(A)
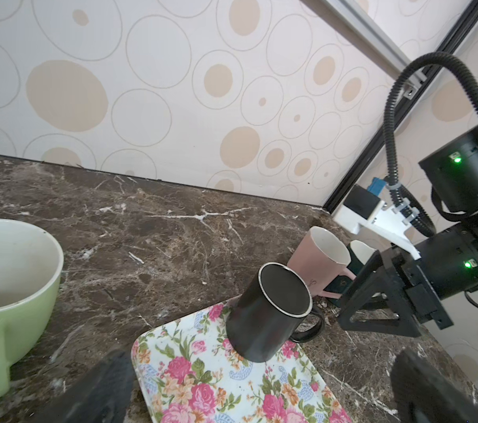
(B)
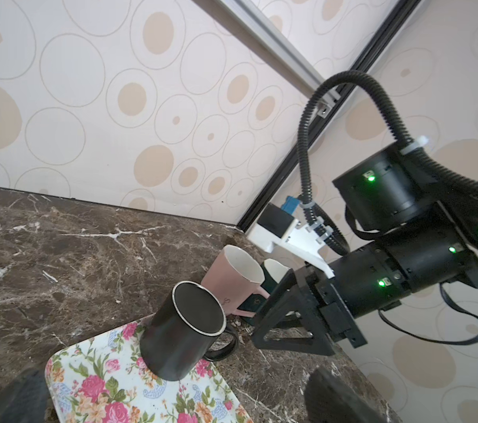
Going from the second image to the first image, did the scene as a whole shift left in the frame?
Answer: No.
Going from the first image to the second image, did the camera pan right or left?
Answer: Right.
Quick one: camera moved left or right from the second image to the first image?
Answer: Left.
